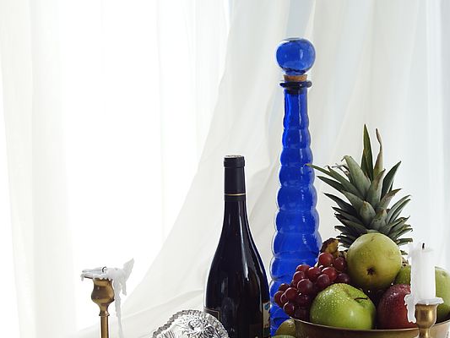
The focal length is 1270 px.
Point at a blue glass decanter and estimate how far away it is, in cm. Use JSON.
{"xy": [293, 173], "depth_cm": 199.6}
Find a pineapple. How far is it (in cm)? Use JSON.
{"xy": [366, 197], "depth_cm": 183.9}
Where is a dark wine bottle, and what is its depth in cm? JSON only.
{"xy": [238, 268], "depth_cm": 192.6}
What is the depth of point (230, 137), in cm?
240.8
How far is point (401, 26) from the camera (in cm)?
216.2
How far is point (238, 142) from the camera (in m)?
2.397
